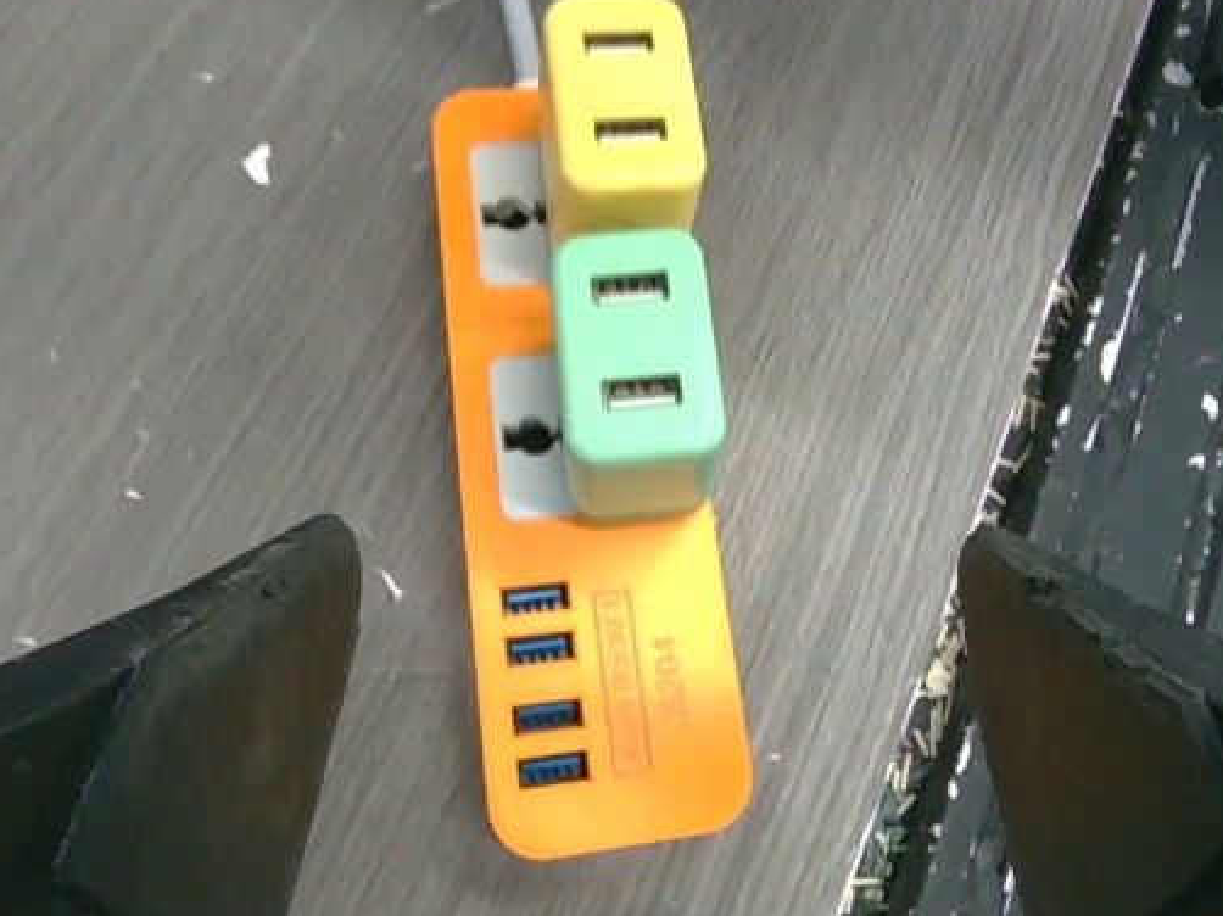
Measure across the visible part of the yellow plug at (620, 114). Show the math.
Actual span ≈ 2.7 cm
Edge pixels: (542, 122), (698, 108)
Apparent span = √((698 - 542)² + (122 - 108)²) = 157 px
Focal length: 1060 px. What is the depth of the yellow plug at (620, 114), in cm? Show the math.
Depth = focal length × actual span / apparent span = 1060 × 2.7 / 157 = 18.2 cm
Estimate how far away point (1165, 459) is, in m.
0.261
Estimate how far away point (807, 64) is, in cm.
28.3
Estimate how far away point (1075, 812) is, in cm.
10.6
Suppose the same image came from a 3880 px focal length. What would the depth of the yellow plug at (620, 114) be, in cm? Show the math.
Depth = focal length × actual span / apparent span = 3880 × 2.7 / 157 = 66.7 cm
